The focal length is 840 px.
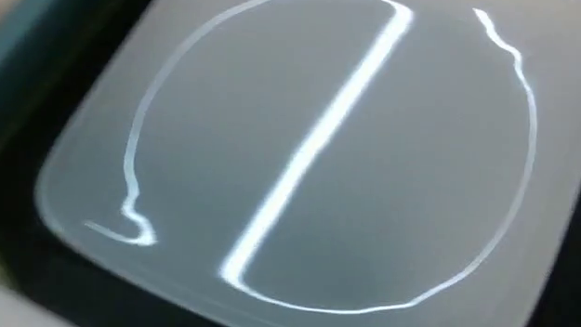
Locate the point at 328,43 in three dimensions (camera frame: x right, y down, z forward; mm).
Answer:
(20, -65, 465)

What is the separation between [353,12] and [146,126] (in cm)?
13.4

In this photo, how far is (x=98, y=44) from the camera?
0.46 meters

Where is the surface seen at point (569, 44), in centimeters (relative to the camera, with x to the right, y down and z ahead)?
(13.9, -6.0, 44.7)

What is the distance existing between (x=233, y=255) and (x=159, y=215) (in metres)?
0.04

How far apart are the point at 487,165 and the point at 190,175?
145 millimetres

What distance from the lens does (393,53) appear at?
18.15 inches

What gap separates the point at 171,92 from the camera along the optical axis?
442 mm

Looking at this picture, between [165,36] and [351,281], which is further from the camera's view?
[165,36]

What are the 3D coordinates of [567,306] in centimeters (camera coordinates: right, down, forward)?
(12.1, 6.3, 38.2)

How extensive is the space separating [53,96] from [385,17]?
0.609ft

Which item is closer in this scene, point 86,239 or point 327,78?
point 86,239

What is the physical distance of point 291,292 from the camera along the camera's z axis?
1.259 feet

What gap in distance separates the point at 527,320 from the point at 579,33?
0.532 ft

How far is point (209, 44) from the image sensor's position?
0.46 meters

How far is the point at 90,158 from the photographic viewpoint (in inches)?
16.14

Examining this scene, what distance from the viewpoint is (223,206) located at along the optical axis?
41.0 centimetres

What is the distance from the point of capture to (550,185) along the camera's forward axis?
40.4 cm

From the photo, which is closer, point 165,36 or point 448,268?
point 448,268

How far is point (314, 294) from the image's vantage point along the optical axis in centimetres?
38.3

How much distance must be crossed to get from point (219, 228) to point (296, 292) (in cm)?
5.0
